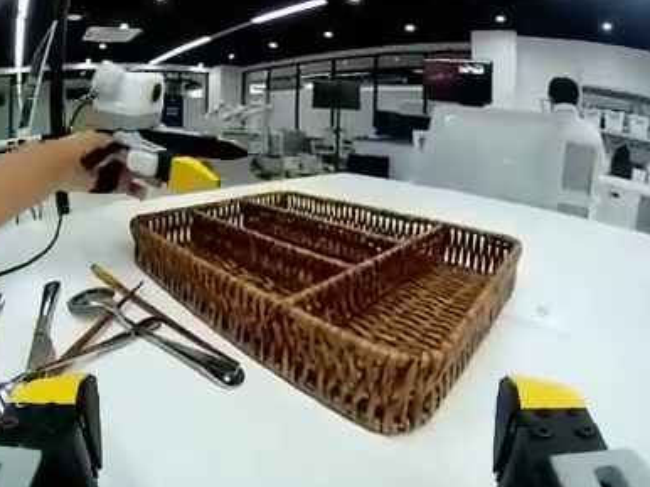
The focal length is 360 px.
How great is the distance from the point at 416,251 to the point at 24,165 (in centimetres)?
41.0

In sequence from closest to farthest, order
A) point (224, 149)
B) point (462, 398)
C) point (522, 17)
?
point (462, 398) < point (224, 149) < point (522, 17)

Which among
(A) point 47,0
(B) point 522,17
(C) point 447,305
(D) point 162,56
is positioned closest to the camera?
(C) point 447,305

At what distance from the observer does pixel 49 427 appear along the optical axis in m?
0.060

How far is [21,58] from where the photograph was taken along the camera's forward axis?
341.8cm

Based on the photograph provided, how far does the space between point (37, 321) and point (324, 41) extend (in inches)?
238.42

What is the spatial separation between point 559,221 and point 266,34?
5.844 m

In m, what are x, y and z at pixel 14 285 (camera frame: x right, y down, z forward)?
(-0.330, 0.053, 0.272)

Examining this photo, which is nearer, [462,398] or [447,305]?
[462,398]

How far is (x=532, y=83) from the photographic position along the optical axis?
3827 millimetres

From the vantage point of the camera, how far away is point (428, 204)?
0.762m

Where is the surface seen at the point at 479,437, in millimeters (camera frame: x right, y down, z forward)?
(88, 109, 165)

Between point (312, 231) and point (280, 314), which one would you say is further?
point (312, 231)

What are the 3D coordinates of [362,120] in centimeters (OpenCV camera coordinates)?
(63.0, -195.4, 543.8)

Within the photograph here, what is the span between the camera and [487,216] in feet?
2.241

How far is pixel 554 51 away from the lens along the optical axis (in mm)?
3503

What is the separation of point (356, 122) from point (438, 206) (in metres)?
5.096

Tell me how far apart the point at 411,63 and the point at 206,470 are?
5.774 m

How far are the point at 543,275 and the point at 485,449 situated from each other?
1.009ft

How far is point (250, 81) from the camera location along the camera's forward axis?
214.27 inches

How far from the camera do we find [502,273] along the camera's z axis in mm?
248

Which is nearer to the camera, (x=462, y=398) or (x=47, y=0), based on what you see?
(x=462, y=398)

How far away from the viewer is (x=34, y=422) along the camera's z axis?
5.9 centimetres
